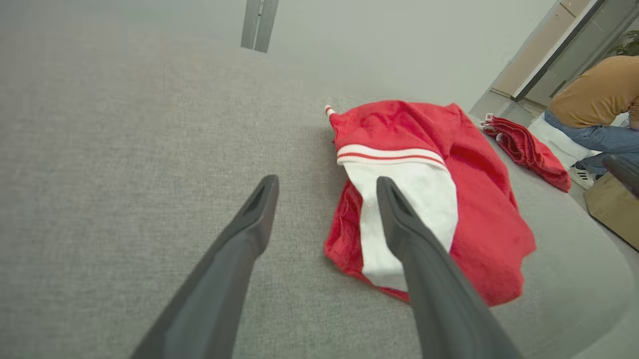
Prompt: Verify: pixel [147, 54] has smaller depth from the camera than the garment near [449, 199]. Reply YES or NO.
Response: NO

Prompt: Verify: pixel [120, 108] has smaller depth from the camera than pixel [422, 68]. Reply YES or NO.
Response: YES

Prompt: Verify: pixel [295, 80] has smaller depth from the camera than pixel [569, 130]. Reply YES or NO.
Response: YES

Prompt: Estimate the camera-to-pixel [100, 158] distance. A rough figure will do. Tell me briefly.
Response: The depth is 16 centimeters.

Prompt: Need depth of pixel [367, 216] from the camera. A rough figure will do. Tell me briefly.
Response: Close to 16 centimeters.

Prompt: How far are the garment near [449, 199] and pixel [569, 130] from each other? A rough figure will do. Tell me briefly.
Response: It comes to 220 centimeters.

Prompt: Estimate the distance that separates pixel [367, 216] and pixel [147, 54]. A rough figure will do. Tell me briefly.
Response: 29 centimeters or so.

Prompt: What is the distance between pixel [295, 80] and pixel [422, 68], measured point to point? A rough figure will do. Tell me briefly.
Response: Roughly 74 centimeters.

